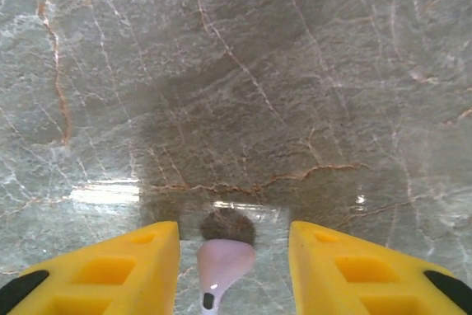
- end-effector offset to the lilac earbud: Left: 3 millimeters / down: 3 millimeters / back: 6 millimeters.
